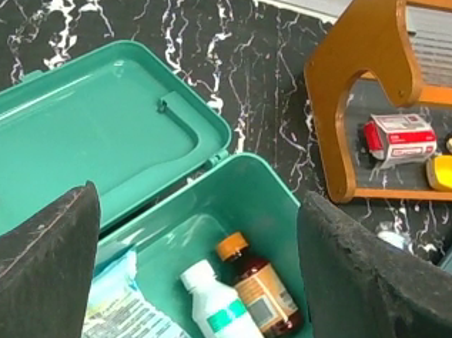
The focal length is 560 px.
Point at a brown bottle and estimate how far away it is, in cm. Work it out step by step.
Pixel: (258, 284)
Endpoints: (227, 237), (288, 333)
Span in pixels = √((288 − 227)² + (333 − 237)²) = 114 px
Real span ≈ 10.0 cm
Depth = focal length × real span ÷ span in pixels = 560 × 10.0 ÷ 114 = 49.1 cm
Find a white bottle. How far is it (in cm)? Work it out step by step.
Pixel: (223, 320)
Endpoints: (201, 331), (243, 304)
Span in pixels = √((243 − 201)² + (331 − 304)²) = 50 px
Real span ≈ 4.3 cm
Depth = focal length × real span ÷ span in pixels = 560 × 4.3 ÷ 50 = 48.2 cm
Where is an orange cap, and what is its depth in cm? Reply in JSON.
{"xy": [235, 241], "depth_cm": 52.2}
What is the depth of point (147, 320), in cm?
47.3
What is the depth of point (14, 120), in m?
0.480
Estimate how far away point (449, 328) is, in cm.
5.7
